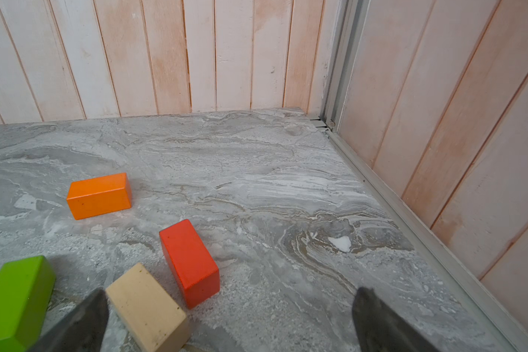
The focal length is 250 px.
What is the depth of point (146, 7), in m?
0.403
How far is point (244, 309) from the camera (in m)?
0.197
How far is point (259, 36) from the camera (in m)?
0.433
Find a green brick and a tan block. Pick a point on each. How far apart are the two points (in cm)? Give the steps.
Green brick: at (4, 332), depth ≈ 16.3 cm
Tan block: at (153, 317), depth ≈ 16.6 cm
Gap in the image plane ≈ 9.6 cm
Depth gap = 16.6 - 16.3 = 0.3 cm
Total distance = √(gap in the image plane² + depth gap²) = √(9.6² + 0.3²) = 9.6 cm
